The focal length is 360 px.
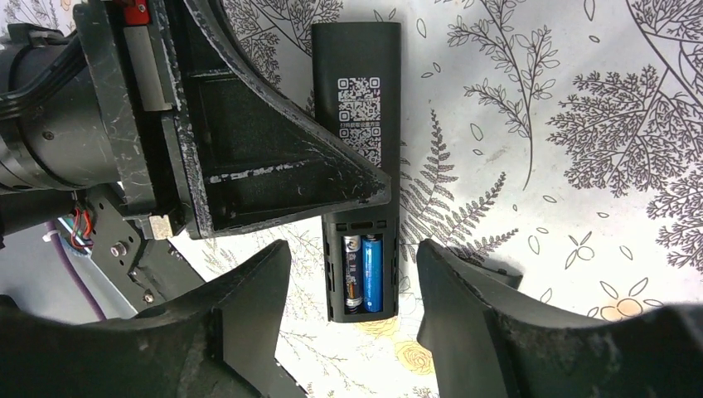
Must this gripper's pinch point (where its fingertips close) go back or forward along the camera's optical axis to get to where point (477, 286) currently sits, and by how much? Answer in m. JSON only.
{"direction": "back", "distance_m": 0.058}

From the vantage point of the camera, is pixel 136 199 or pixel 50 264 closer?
pixel 136 199

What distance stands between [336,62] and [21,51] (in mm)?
119

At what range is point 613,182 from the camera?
0.145 meters

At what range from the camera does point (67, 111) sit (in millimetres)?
128

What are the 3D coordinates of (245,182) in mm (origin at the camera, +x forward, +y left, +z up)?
(148, 45, 8)

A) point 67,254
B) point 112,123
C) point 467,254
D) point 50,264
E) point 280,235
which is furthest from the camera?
point 50,264

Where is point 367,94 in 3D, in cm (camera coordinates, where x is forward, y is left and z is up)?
(15.9, -0.6, 4.8)

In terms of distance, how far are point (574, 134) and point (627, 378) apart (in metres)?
0.130

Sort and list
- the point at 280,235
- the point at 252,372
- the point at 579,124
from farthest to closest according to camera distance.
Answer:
the point at 280,235 → the point at 579,124 → the point at 252,372

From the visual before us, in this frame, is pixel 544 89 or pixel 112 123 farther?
pixel 544 89

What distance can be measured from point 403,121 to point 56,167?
14.7 centimetres

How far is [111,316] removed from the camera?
1.317ft

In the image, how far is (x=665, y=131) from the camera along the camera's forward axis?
0.132m

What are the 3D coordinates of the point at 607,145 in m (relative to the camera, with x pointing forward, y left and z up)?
(0.141, -0.101, 0.023)

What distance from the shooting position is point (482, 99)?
156 mm

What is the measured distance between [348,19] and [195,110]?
0.281ft

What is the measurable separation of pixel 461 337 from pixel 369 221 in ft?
0.307

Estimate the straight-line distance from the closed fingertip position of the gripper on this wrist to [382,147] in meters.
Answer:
0.049

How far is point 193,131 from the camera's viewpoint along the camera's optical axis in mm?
128

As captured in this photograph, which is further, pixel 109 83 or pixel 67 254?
pixel 67 254

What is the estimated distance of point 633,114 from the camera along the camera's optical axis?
0.134 meters

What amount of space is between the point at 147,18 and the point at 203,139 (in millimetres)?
42

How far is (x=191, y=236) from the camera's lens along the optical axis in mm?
139

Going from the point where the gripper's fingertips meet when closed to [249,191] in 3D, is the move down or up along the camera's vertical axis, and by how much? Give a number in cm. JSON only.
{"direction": "up", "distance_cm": 2.3}

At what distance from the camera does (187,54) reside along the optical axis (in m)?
0.126

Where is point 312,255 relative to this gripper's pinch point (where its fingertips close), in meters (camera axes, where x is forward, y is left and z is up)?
(0.084, 0.026, -0.016)
